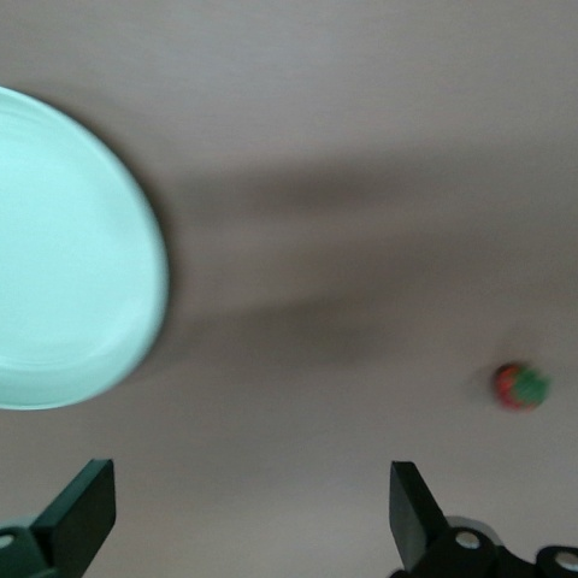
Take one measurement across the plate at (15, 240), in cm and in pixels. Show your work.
True size ~ 19.8 cm
Edge pixels: (31, 98), (31, 410)
Size in pixels = 410 - 98 = 312 px
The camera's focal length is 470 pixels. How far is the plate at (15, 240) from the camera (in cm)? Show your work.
Distance from the camera = focal length * true size / size in pixels = 470 * 19.8 / 312 = 29.8 cm
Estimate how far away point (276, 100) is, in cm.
26.4
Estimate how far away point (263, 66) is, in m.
0.26
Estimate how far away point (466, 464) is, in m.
0.36
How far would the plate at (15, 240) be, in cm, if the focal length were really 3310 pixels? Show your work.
Distance from the camera = focal length * true size / size in pixels = 3310 * 19.8 / 312 = 210.1 cm
